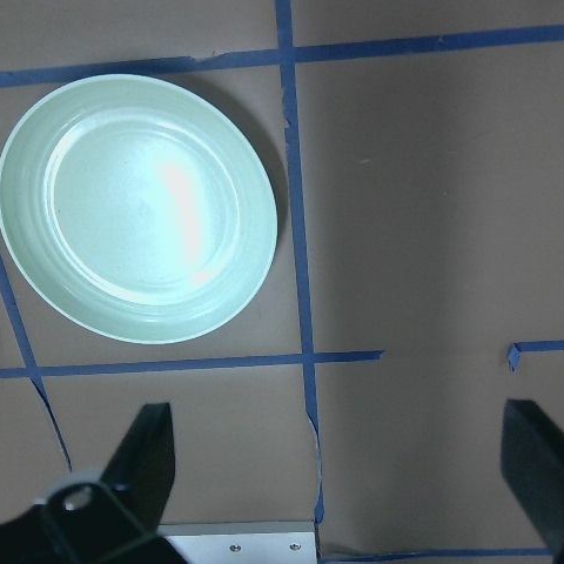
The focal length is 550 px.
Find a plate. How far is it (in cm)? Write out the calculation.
Location: (135, 200)
Endpoints: (136, 76), (136, 342)
Span in pixels = 342 − 76 = 266 px
Actual span ≈ 19.3 cm
Depth = focal length × actual span / span in pixels = 550 × 19.3 / 266 = 39.9 cm
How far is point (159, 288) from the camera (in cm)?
42.3
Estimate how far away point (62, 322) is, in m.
0.448
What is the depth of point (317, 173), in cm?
39.0
